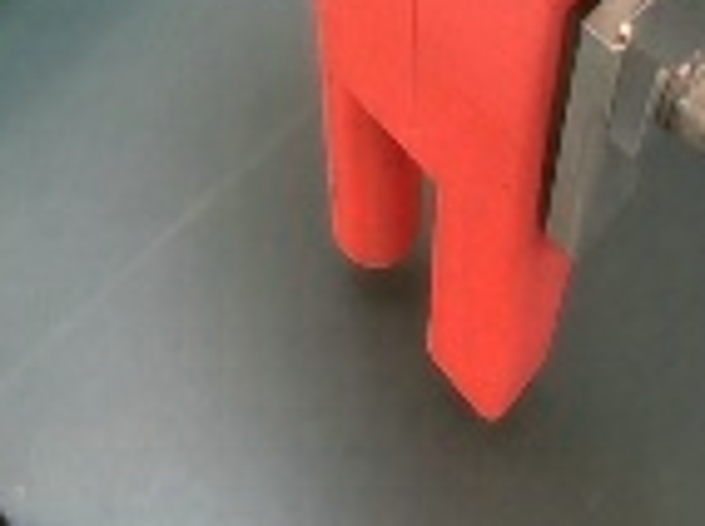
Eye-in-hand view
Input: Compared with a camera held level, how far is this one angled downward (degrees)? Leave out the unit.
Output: 58
